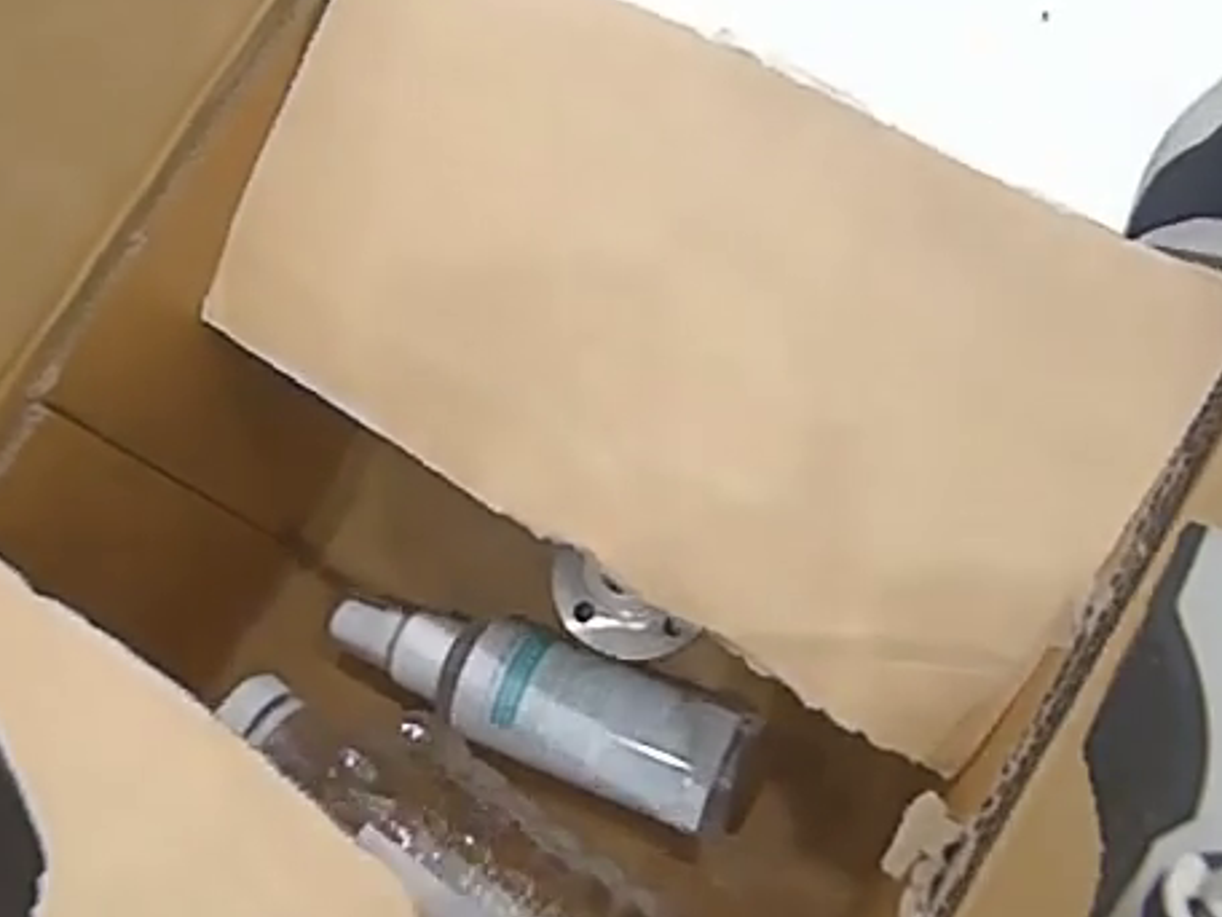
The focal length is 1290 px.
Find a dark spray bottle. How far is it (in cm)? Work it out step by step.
Position in the image: (590, 722)
Edge pixels: (334, 614), (745, 784)
Size in the image = √((745 − 334)² + (784 − 614)²) = 445 px
Physical size ≈ 14.1 cm
Depth = focal length × physical size ÷ size in the image = 1290 × 14.1 ÷ 445 = 40.9 cm
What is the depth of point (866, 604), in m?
0.28
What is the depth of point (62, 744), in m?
0.27
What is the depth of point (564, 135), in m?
0.30
